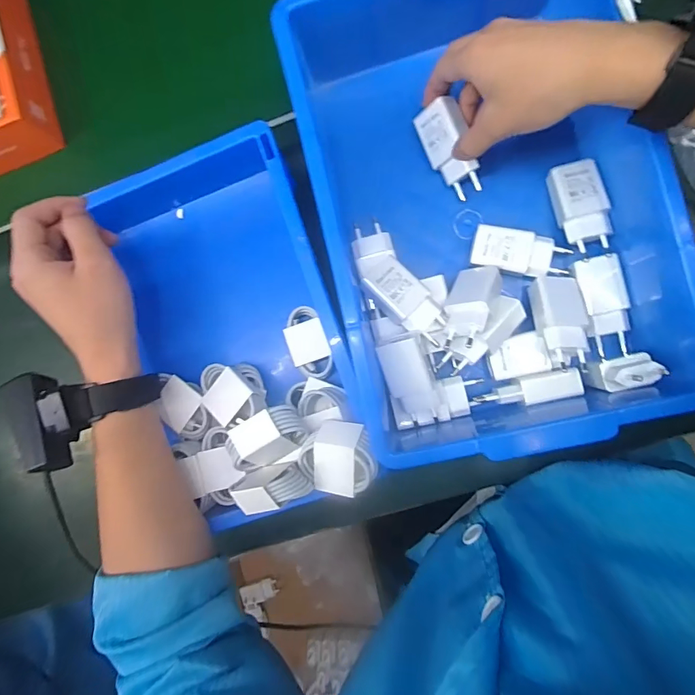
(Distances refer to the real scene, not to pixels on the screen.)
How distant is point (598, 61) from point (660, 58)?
0.107ft

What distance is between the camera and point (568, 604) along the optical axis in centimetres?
23.5

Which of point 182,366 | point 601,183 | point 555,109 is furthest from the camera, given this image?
point 182,366

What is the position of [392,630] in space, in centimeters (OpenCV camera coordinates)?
(3.2, 20.2, 31.3)

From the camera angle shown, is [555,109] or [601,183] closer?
[555,109]

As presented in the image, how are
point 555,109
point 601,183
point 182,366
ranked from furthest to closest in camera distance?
point 182,366 → point 601,183 → point 555,109

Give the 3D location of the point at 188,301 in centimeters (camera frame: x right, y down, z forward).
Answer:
(-15.4, -4.4, 42.3)

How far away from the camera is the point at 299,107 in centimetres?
32.7

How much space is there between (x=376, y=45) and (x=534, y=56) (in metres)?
0.165

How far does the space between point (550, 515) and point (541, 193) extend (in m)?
0.272

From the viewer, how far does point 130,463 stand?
32.7cm

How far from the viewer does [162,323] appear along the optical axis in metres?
0.421

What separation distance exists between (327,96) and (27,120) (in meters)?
0.293

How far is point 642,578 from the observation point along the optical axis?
0.231 metres

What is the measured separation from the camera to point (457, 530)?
37.7 cm

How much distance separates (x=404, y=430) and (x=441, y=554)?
103mm

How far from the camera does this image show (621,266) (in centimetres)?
36.3

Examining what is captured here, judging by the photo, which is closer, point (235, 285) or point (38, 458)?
point (38, 458)

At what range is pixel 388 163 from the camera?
41.6 cm

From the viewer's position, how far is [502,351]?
37.2 centimetres

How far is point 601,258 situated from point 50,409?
0.437 m

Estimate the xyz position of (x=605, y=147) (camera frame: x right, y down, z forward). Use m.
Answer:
(0.208, -0.161, 0.353)

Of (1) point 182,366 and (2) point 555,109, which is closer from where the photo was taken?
(2) point 555,109
